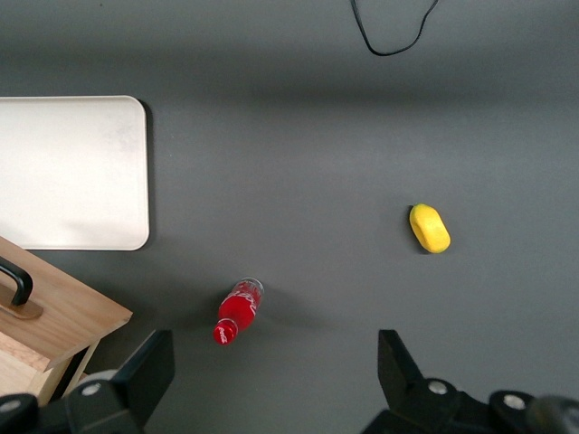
Is the drawer near (54, 316) at less than 0.9 m from the camera? Answer in JSON.
Answer:
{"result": true}
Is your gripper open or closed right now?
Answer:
My gripper is open, with a wide gap between its fingers.
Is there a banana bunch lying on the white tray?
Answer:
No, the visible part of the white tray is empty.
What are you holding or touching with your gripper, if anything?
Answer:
I'm not holding anything in my gripper.
